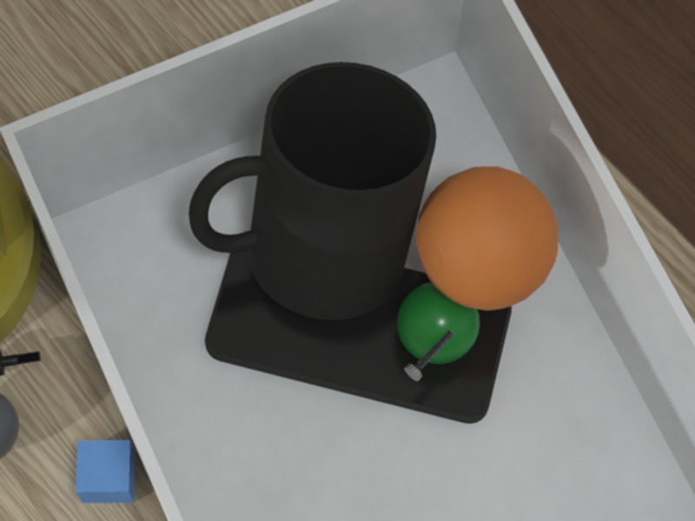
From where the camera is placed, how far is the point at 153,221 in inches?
37.82

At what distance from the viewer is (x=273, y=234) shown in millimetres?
883

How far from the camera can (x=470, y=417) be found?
917 mm

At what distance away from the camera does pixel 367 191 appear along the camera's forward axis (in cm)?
83.4

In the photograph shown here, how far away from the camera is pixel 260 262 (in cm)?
91.3

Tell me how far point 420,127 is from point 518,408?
0.163m

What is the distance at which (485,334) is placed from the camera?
0.933 meters

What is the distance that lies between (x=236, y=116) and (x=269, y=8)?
3.68 inches

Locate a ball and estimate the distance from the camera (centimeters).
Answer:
(433, 322), 89.1 centimeters

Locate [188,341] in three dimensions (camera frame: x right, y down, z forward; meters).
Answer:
(-0.085, 0.044, 0.937)

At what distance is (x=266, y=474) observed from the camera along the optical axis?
91.3cm

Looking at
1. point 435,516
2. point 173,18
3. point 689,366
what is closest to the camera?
point 689,366

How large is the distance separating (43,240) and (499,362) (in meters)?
0.258

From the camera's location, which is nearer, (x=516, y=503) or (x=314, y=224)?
(x=314, y=224)

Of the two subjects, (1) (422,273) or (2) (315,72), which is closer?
(2) (315,72)

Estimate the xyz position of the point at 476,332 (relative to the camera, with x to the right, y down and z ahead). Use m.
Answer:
(0.067, 0.037, 0.904)

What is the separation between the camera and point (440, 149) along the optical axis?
0.978m

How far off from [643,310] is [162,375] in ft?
0.839
